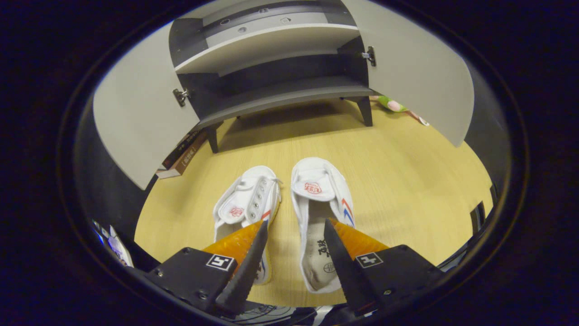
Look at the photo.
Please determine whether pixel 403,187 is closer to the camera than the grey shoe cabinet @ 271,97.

yes

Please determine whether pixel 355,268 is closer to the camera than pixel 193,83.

yes

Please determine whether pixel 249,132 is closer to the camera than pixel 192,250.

no

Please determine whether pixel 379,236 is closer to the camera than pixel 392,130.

yes

